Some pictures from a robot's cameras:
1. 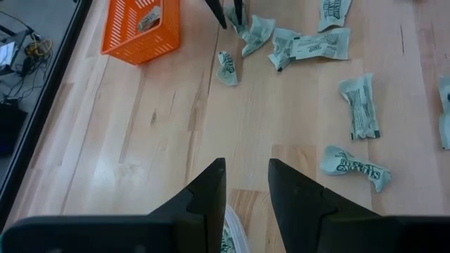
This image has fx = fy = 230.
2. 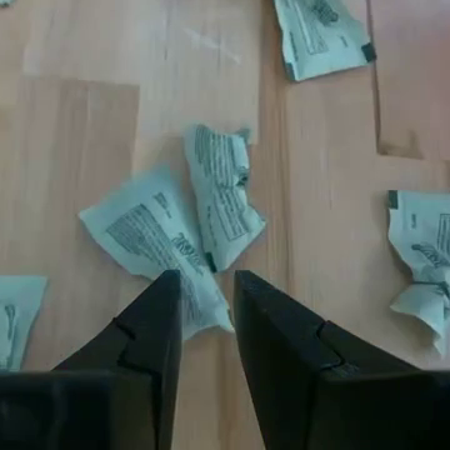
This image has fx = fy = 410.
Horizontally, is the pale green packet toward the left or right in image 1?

Right

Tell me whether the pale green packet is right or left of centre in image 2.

Right

